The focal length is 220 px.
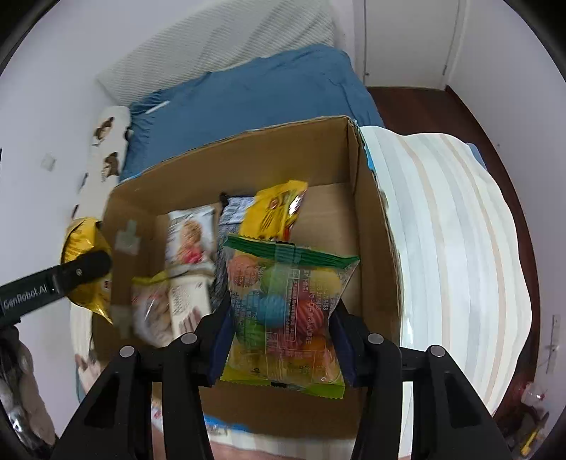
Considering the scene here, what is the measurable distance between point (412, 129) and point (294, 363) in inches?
61.21

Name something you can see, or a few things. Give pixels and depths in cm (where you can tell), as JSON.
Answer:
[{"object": "yellow packet", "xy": [276, 212], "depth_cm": 24.2}, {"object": "door", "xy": [406, 42]}, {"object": "white cookie pack", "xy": [191, 241], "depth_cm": 28.1}]

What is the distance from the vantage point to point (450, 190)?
20.7cm

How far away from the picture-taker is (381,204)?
0.464 ft

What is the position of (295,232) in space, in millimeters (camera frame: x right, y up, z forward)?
(15, 7, 249)

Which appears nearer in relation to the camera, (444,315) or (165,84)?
(444,315)

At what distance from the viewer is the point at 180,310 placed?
0.808 feet

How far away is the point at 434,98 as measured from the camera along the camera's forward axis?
116.9 cm

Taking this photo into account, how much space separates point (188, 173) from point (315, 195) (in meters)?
0.157

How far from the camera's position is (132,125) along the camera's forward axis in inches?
41.27

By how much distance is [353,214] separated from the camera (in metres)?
0.249

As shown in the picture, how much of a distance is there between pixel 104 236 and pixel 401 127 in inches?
61.54

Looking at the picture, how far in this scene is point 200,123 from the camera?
38.53 inches

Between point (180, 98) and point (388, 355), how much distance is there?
153.4cm

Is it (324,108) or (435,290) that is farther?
(324,108)

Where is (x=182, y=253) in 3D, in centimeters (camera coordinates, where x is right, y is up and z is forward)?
(-13.8, -2.0, 27.9)

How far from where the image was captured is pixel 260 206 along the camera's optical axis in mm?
256

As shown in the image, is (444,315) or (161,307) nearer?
(444,315)
